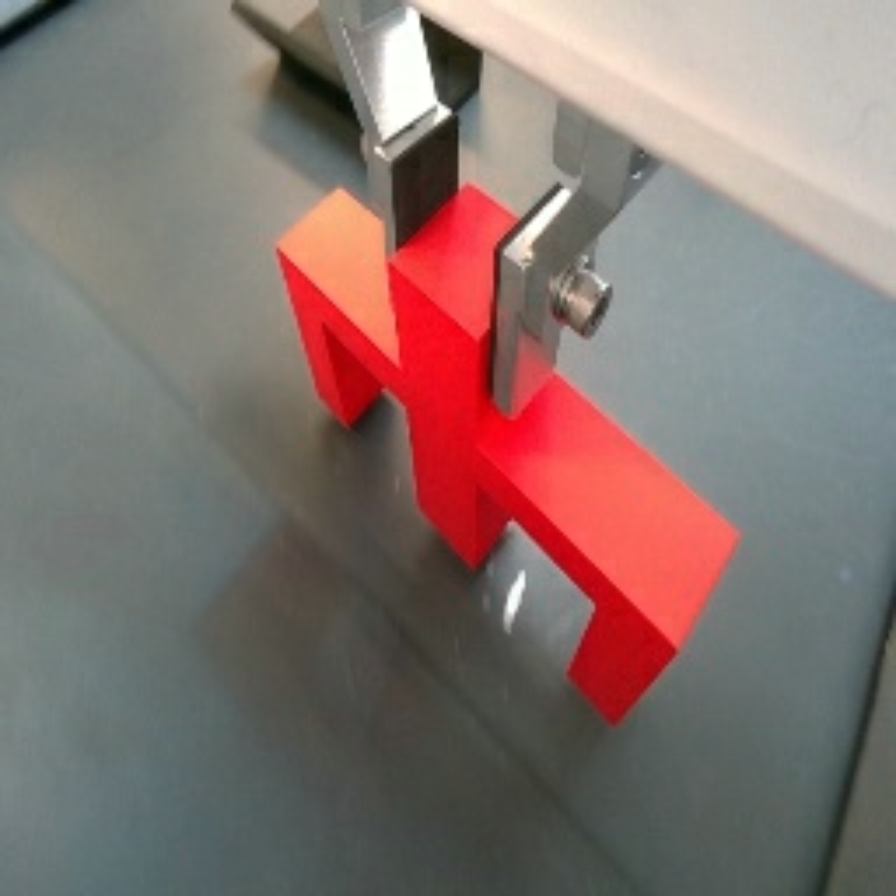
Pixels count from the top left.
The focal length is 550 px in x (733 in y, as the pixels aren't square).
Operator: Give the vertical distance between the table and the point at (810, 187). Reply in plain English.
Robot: It's 6.6 in up.
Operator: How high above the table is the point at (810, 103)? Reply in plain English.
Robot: It's 6.8 in up.
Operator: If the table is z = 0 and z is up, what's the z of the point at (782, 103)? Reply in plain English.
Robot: Its height is 6.7 in.
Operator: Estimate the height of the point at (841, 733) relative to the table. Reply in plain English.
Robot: It's 0.0 in up.
